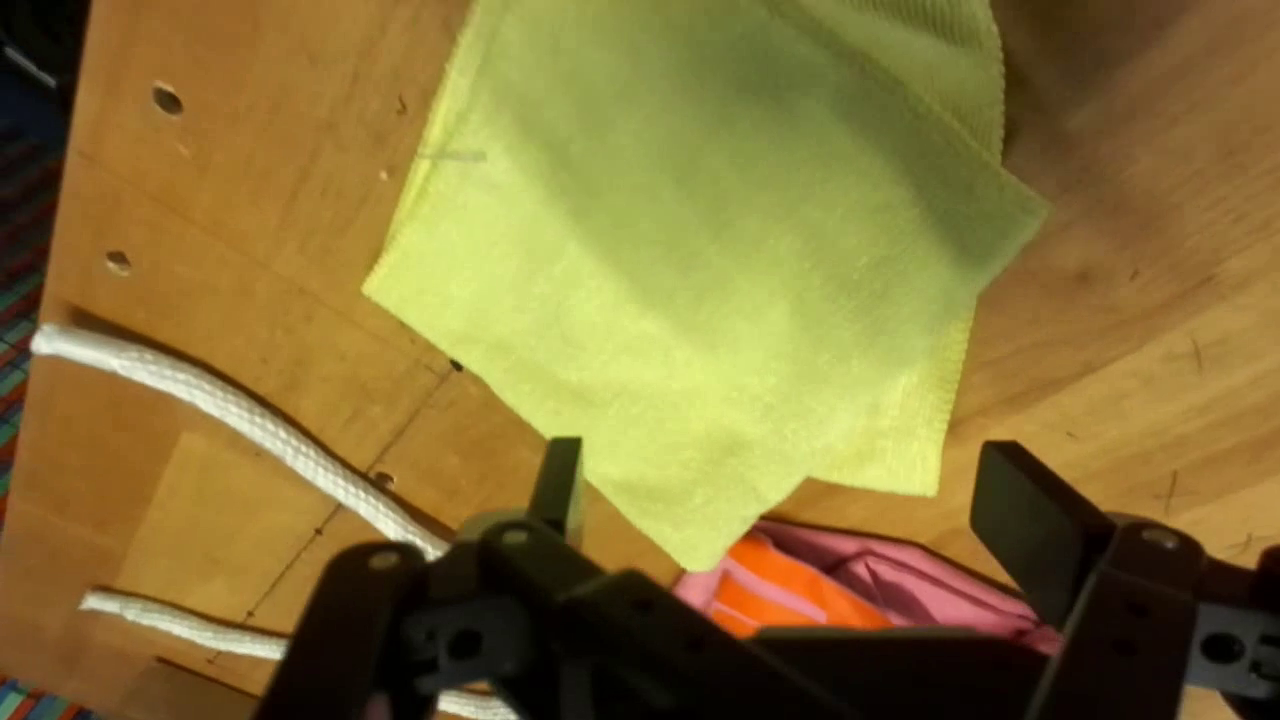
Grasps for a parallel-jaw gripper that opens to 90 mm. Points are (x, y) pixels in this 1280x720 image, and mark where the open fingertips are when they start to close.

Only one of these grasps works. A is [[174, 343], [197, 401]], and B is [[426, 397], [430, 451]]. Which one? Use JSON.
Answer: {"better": "A", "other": "misses"}

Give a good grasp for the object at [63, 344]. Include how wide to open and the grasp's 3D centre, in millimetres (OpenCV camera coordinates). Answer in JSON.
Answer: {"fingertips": [[251, 447], [260, 373]], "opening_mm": 53, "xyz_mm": [-166, 20, 314]}

